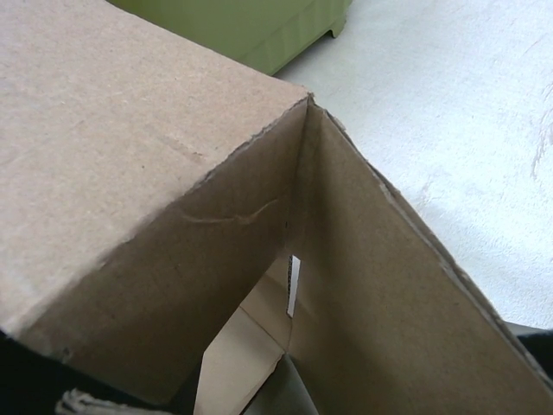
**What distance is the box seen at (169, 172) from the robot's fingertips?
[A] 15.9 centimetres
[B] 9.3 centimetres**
[B]

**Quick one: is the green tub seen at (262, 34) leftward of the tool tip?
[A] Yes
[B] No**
[A]

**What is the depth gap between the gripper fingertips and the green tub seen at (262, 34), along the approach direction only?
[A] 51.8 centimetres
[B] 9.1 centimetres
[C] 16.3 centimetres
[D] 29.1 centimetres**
[C]

